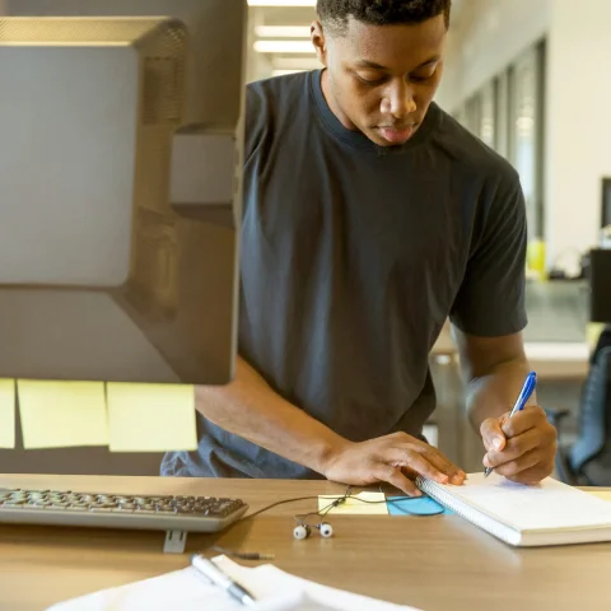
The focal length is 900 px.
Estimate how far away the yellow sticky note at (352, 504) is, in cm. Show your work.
Edge pixels: (317, 503), (386, 503)
True size: about 8.6 cm
Size in pixels = 386 - 317 = 69 px
Distance from the camera = focal length * true size / size in pixels = 900 * 8.6 / 69 = 112.2 cm
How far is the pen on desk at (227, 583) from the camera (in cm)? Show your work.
Edge pixels: (192, 556), (252, 605)
True size: about 7.1 cm
Size in pixels = sqrt((252 - 192)^2 + (605 - 556)^2) = 77 px
Distance from the camera = focal length * true size / size in pixels = 900 * 7.1 / 77 = 83.0 cm
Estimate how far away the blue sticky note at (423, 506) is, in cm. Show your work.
Edge pixels: (389, 513), (453, 511)
True size: about 7.9 cm
Size in pixels = sqrt((453 - 389)^2 + (513 - 511)^2) = 64 px
Distance from the camera = focal length * true size / size in pixels = 900 * 7.9 / 64 = 111.1 cm
